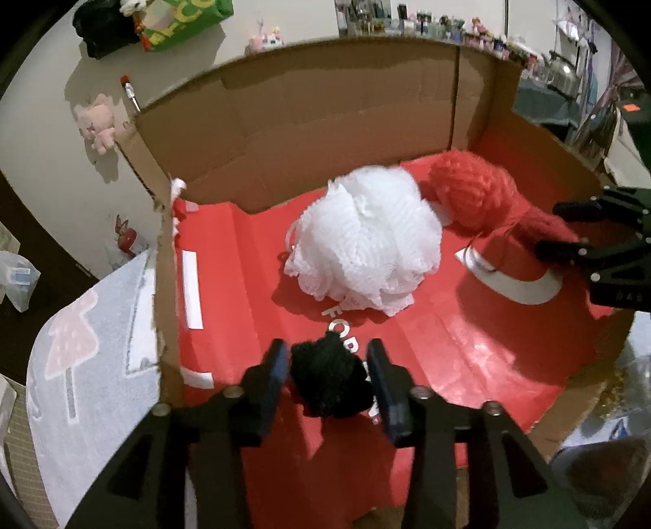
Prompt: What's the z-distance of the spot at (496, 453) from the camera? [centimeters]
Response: About 4.7 cm

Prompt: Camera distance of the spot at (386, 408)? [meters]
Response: About 0.080 m

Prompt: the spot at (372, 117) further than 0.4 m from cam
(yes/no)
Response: No

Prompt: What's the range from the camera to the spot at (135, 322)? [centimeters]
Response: About 17.8 cm

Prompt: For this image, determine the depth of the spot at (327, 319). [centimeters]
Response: About 16.1 cm

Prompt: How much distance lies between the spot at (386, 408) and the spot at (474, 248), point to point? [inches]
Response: About 6.0 in

